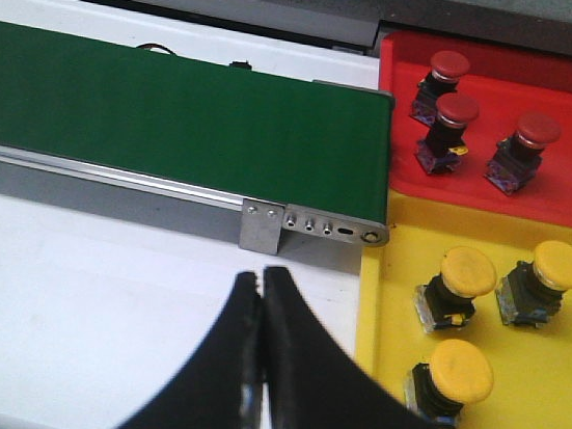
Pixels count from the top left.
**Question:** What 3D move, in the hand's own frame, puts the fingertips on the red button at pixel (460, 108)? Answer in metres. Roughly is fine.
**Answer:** right 0.18m / down 0.04m / forward 0.35m

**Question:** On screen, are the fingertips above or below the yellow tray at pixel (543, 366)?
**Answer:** above

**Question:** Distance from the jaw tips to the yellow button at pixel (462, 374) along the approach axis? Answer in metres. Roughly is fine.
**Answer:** approximately 0.15m

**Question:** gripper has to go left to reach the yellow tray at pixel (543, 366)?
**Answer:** no

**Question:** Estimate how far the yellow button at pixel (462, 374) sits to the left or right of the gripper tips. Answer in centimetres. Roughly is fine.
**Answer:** right 12cm

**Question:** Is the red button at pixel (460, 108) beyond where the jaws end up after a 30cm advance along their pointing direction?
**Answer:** yes

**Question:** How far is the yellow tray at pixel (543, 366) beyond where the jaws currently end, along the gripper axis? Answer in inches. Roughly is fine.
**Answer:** approximately 9in

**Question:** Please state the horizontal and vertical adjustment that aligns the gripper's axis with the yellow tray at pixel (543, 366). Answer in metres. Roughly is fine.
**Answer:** right 0.21m / down 0.21m

